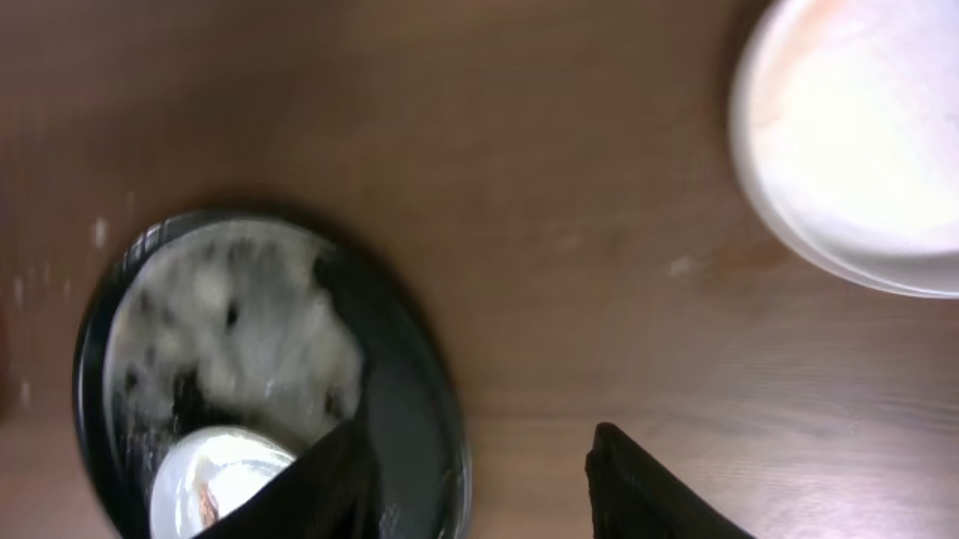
tool tip to the white plates at [854, 135], distance please
[inches]
=> 11.0
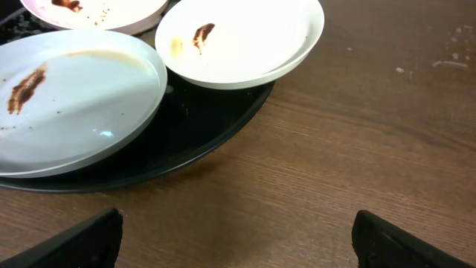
tool tip to the tray at [194, 141], distance please
[inches]
=> 5.2
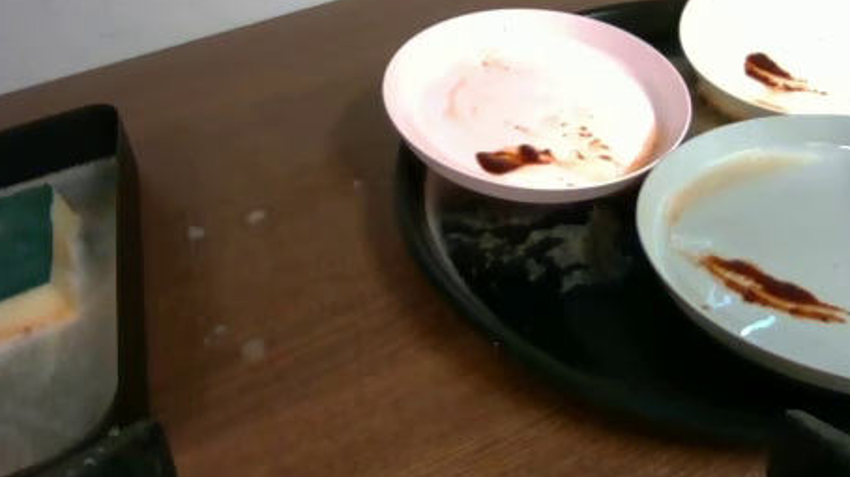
tool tip to the green-and-yellow sponge at [2, 264], distance please
[inches]
=> 12.5
